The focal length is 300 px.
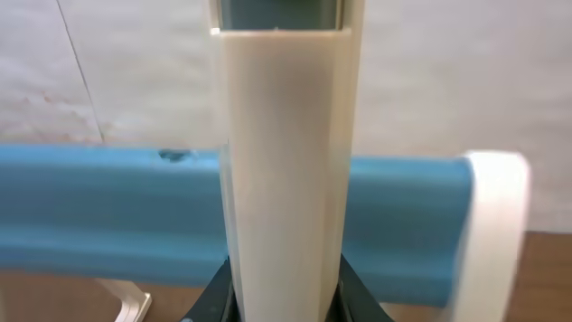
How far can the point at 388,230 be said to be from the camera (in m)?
0.125

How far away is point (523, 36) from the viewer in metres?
0.337

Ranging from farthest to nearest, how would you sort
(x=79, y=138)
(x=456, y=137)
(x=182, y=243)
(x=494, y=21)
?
(x=79, y=138) → (x=456, y=137) → (x=494, y=21) → (x=182, y=243)

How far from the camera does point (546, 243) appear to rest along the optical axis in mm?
441

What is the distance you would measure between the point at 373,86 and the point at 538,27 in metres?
0.183

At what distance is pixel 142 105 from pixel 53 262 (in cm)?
32.6

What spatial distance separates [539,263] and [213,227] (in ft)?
1.594

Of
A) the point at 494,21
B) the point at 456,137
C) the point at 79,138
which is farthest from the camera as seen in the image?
the point at 79,138

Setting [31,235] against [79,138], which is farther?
[79,138]

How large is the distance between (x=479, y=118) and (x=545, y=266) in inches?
8.97

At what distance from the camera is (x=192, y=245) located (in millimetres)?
144

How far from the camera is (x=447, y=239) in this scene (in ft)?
0.402

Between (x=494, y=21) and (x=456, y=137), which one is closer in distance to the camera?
(x=494, y=21)

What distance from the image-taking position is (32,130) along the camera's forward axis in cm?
48.4

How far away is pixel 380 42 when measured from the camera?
0.359 meters

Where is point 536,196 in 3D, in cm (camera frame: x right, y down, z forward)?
(37.5, 5.4, 44.2)

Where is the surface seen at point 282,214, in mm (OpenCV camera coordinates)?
(-1, 11, 60)

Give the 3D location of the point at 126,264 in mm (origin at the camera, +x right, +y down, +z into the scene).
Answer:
(-83, 54, 151)

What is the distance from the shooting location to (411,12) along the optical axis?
13.36 inches

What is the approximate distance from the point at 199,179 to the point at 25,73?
483mm

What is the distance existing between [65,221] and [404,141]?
0.392 metres

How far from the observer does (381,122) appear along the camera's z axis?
408 millimetres

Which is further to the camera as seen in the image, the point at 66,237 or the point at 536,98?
the point at 536,98
